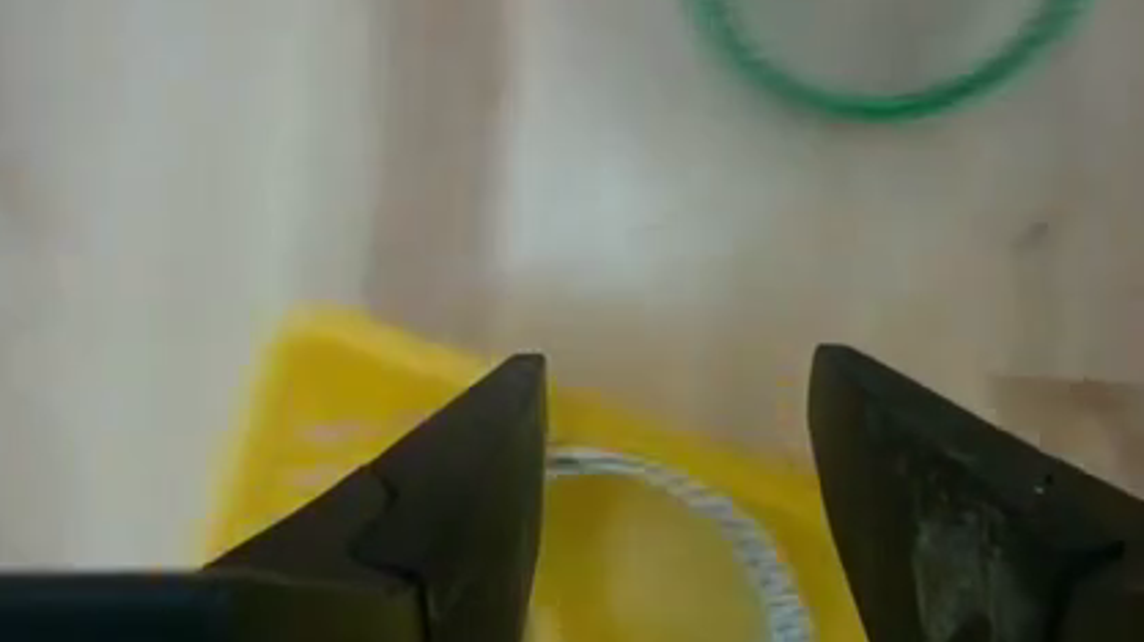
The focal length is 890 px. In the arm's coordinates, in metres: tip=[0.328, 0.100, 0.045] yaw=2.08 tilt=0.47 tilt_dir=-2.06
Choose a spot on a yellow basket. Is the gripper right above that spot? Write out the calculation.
Yellow basket: pixel (646, 632)
Where the gripper would land: (743, 345)
Error right in the picture ≈ -0.018 m
Error up in the picture ≈ -0.052 m
Picture right, in the arm's axes = (cos(yaw), sin(yaw)) = (cos(2.08), sin(2.08)) = (-0.487, 0.873)
Picture up, in the arm's axes = (-sin(yaw), cos(yaw)) = (-0.873, -0.487)
Move = error right × picture right + error up × picture up = -0.018 × (-0.487, 0.873) + (-0.052) × (-0.873, -0.487) = (0.054, 0.010) m
New position = tip + move = (0.328, 0.100) + (0.054, 0.010) = (0.382, 0.110) m
Distance to move = √(0.054² + 0.010²) = 0.055 m
Lined up (within 0.02 m)? 0.055 ≥ 0.02, so no
